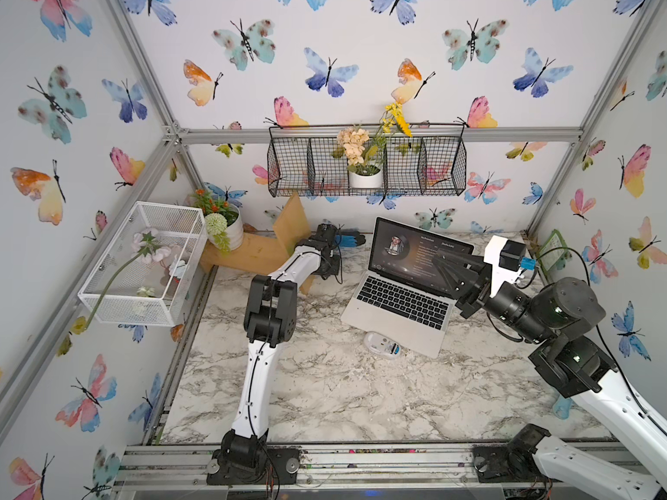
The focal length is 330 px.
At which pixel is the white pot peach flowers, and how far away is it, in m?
(366, 156), 0.879 m
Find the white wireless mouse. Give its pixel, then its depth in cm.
(377, 342), 92.2 cm
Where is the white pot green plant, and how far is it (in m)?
(224, 225), 0.956 m
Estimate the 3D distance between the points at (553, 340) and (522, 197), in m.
0.810
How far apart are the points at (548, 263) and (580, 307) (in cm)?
83.4
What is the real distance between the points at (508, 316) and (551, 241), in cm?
80.7
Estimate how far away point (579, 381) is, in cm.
44.5
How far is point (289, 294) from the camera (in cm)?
65.1
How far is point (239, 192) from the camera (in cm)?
114.2
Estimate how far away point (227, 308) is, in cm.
102.9
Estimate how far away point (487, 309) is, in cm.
51.5
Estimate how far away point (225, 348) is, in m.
0.944
